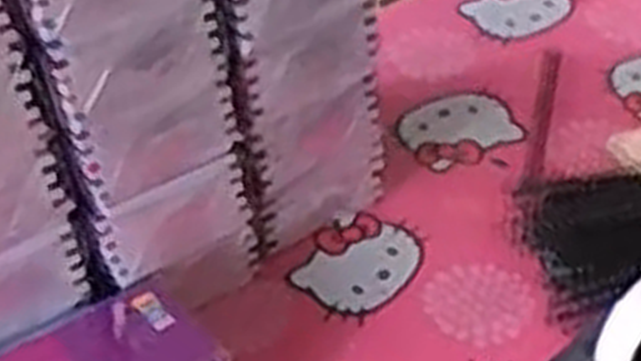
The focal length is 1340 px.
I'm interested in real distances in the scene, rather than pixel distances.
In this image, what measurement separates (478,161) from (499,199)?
4.9 centimetres

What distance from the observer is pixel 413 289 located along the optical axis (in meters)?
0.830

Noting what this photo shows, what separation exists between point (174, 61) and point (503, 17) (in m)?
0.415

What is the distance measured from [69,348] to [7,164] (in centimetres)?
13.0

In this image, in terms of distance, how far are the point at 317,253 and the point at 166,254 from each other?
0.121m

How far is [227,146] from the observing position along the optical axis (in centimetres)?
76.4

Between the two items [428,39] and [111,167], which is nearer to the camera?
[111,167]

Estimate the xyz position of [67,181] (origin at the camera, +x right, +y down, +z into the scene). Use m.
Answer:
(-0.134, 0.001, 0.718)

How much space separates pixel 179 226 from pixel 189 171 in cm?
3.7

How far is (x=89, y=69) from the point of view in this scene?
26.82 inches

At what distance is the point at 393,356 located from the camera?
79.1 cm

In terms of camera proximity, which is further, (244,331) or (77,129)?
(244,331)

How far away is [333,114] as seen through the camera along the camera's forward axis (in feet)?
2.669

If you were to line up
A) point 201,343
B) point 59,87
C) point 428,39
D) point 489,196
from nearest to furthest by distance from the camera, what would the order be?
point 59,87 → point 201,343 → point 489,196 → point 428,39

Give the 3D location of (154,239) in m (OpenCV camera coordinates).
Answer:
(-0.095, 0.034, 0.767)

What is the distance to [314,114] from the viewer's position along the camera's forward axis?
2.639 feet

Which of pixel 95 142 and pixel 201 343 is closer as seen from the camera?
pixel 95 142

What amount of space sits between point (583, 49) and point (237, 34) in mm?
368

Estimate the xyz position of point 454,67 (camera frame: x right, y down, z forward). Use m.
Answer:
(0.100, -0.083, 0.997)

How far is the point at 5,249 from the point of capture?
0.721 m

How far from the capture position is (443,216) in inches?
34.39

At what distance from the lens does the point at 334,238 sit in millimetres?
871

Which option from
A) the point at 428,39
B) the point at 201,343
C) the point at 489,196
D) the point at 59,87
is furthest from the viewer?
the point at 428,39
